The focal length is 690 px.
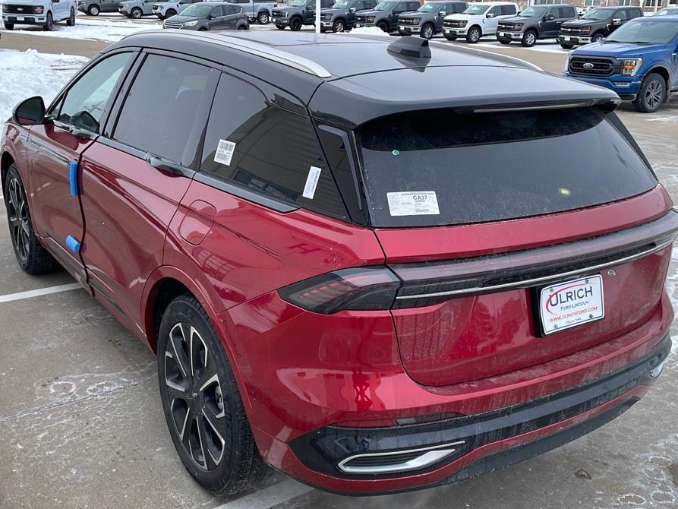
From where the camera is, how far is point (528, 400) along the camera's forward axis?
92.4 inches

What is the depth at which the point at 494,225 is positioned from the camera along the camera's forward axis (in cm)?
227

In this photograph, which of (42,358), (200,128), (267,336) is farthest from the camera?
(42,358)

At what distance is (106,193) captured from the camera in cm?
341

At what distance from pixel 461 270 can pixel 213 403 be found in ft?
3.78

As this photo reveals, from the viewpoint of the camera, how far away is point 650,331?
9.09 ft

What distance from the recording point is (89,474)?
9.64 feet

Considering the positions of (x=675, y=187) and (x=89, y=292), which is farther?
(x=675, y=187)

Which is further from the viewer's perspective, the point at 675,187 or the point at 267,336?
the point at 675,187

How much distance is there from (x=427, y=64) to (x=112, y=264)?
1.79m

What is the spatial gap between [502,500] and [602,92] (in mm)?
1719

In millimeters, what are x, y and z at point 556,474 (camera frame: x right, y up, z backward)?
(966, -975, -3083)

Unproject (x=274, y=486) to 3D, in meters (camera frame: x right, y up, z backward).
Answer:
(-0.28, -0.99, -2.95)

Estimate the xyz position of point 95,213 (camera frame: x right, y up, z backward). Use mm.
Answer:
(-1257, 209, -3558)

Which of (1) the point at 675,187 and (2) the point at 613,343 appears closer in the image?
(2) the point at 613,343

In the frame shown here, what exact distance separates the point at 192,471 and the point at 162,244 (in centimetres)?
95

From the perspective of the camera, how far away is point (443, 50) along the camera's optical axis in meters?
3.32

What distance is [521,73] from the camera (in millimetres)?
2903

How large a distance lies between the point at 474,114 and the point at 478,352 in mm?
828

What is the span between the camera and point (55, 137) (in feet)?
13.6

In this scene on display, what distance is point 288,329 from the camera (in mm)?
2212

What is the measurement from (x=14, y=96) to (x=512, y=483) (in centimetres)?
1081

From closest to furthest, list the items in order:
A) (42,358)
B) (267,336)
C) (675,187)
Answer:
1. (267,336)
2. (42,358)
3. (675,187)
